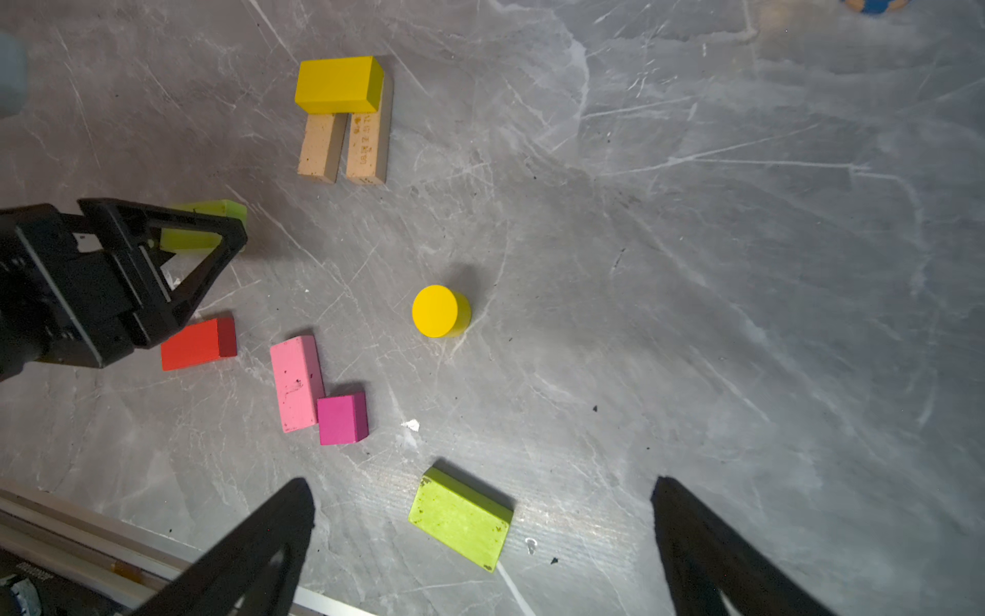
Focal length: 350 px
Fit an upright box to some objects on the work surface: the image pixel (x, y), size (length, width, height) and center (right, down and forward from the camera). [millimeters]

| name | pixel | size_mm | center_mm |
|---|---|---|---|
| yellow cylinder | [438, 311] | [30, 30, 31] | [-29, 3, 223] |
| pink rectangular block | [343, 419] | [31, 29, 15] | [-103, 72, 243] |
| pink rectangular block | [299, 384] | [59, 31, 15] | [-140, 51, 253] |
| natural wooden block | [369, 136] | [75, 26, 15] | [-89, -123, 253] |
| natural wooden block | [321, 147] | [49, 26, 15] | [-130, -115, 261] |

